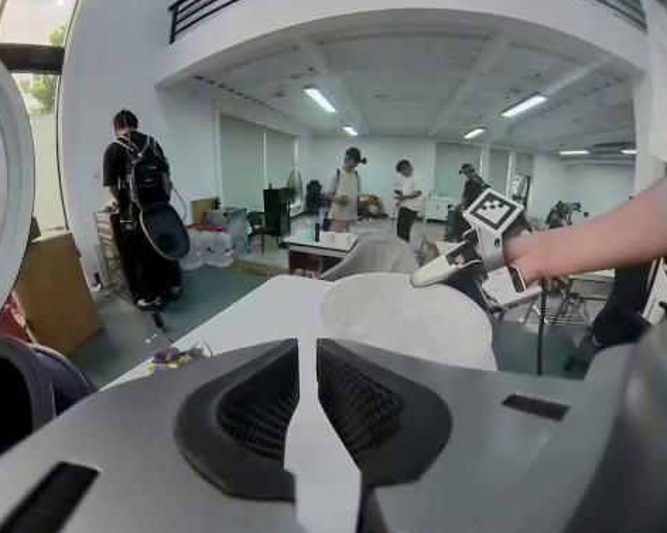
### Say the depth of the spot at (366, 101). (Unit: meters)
3.370 m

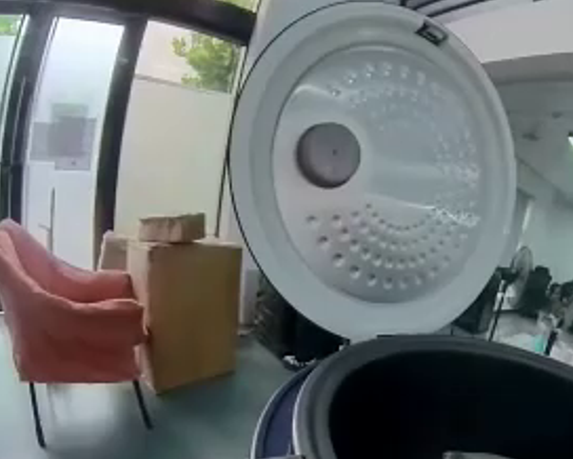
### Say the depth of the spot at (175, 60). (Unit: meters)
2.734 m

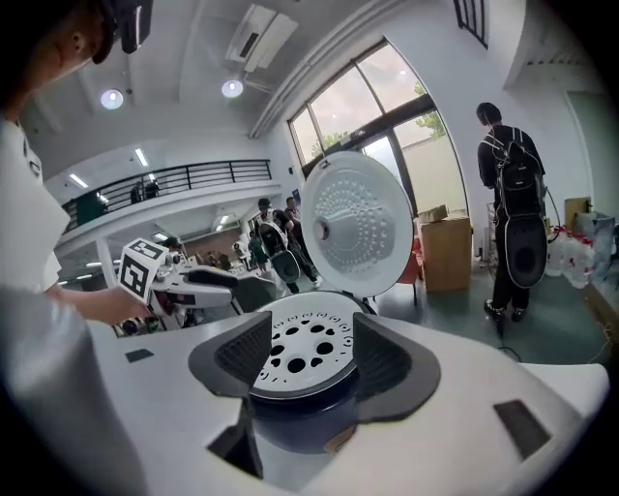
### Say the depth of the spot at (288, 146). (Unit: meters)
3.754 m

